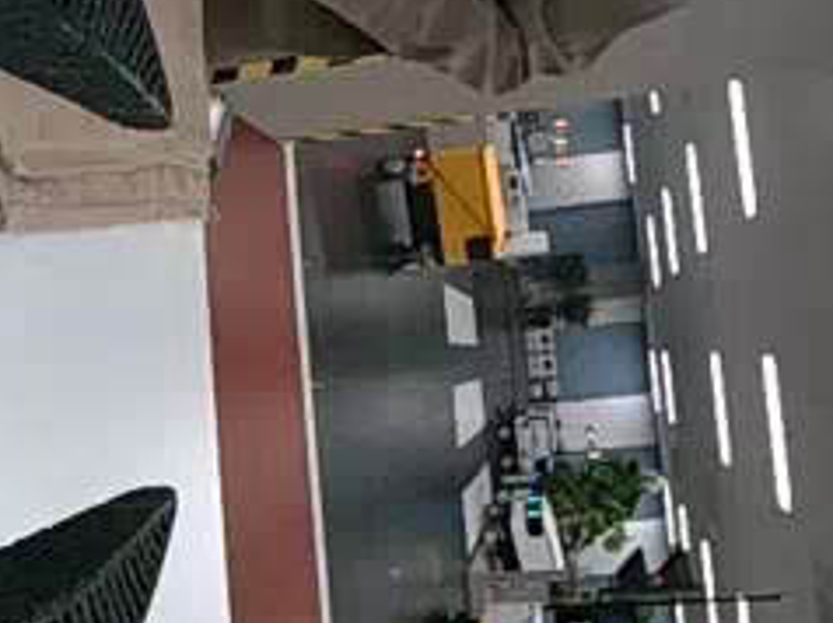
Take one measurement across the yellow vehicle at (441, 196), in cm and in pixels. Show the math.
True span ≈ 68.7 cm
Edges: (436, 156), (450, 264)
Apparent span = sqrt((450 - 436)^2 + (264 - 156)^2) = 109 px
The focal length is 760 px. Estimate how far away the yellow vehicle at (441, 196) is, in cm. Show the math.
Distance = focal length * true span / apparent span = 760 * 68.7 / 109 = 479.0 cm
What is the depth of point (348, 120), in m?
2.83
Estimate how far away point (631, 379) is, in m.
10.00
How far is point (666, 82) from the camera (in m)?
2.78
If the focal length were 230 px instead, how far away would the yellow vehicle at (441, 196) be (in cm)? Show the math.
Distance = focal length * true span / apparent span = 230 * 68.7 / 109 = 145.0 cm
